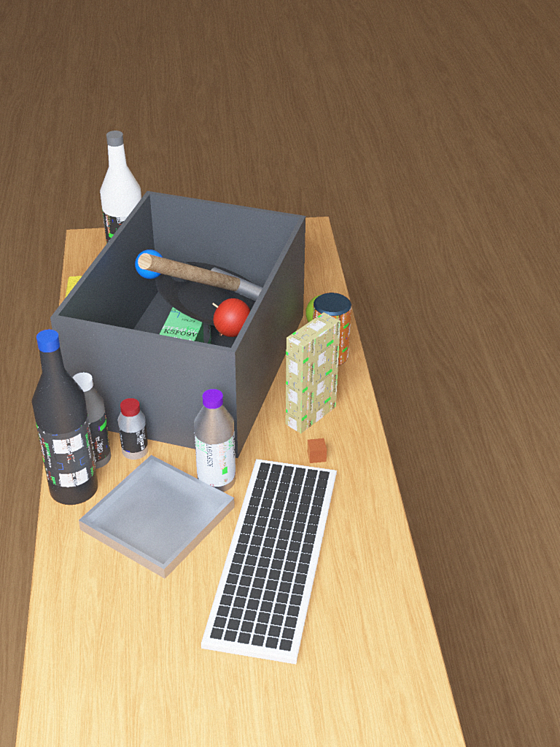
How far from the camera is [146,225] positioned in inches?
75.72

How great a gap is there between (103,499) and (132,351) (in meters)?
0.230

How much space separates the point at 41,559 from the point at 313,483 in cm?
42.6

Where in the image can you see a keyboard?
[271,563]

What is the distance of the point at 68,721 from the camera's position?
1336 mm

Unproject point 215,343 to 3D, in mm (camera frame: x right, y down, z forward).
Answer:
(-118, -55, 1924)

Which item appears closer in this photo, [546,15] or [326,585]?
[326,585]

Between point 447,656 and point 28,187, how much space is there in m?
2.311

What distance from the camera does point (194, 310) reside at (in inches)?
71.57

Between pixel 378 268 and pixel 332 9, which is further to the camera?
pixel 332 9

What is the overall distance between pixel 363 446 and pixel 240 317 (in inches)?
11.48

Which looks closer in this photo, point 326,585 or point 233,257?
point 326,585

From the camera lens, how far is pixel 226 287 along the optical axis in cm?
183.6

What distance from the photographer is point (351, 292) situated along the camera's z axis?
3.245m

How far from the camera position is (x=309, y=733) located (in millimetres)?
1325

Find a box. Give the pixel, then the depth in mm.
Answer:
(312, 372), 1682 mm

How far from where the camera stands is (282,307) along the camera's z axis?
1.809 metres

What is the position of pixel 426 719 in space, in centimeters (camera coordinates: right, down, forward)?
(18.8, 44.2, 134.0)

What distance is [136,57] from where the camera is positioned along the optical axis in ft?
15.017
